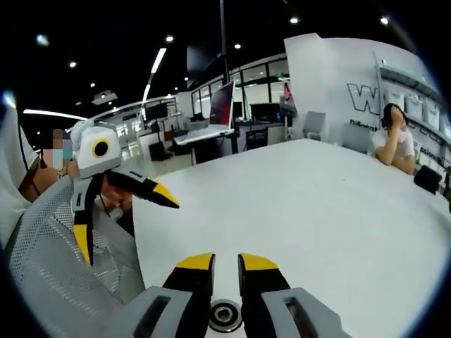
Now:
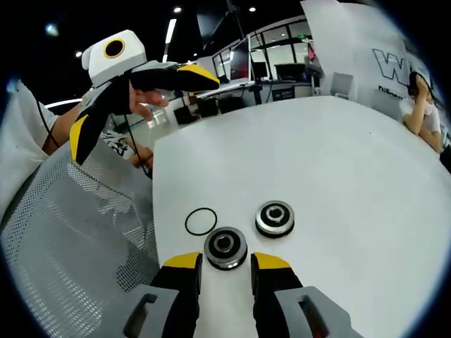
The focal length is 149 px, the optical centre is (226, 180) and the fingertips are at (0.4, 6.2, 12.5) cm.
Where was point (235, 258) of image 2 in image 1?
[235, 325]
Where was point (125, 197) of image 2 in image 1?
[108, 256]
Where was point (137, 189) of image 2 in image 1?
[118, 245]
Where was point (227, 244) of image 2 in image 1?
[227, 315]
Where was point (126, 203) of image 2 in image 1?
[109, 261]
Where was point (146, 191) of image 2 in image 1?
[128, 249]
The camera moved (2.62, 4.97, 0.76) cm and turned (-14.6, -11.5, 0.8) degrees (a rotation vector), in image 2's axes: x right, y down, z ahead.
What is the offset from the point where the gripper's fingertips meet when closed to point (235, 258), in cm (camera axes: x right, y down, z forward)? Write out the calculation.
In image 1: (235, 325)
Lens distortion: large, but it mostly cancels out here
Without the rotation = (235, 325) rotated by (14.6, 11.5, -0.8) degrees = (263, 267)
Parallax in x = 263 - 235 = 28 px
Pixels from centre = 263 - 226 = 37 px
Depth = (focal length × move right - pixels from centre × move ahead) / parallax = (149 × 2.62 - 37 × 0.76) / 28 = (390.38 - 28.12) / 28 = 362.26 / 28 = 12.9 cm
Right of the camera ≈ 0.9 cm
Down from the camera ≈ 7.5 cm
Offset = (right, down, depth) - fingertips = (0.9, 7.5, 12.9) - (0.4, 6.2, 12.5) = (0.5, 1.3, 0.4) cm
Would the fingertips close on that exact spot? maybe
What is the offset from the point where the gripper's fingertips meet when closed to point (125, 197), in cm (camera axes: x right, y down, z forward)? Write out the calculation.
In image 1: (108, 256)
Lens distortion: too large to triangulate
Depth by eye ≈ 21.1 cm
Right of the camera ≈ -17.4 cm
Down from the camera ≈ 2.8 cm
Offset = (right, down, depth) - fingertips = (-17.4, 2.8, 21.1) - (0.4, 6.2, 12.5) = (-17.8, -3.4, 8.6) cm
Would the fingertips close on that exact spot? no
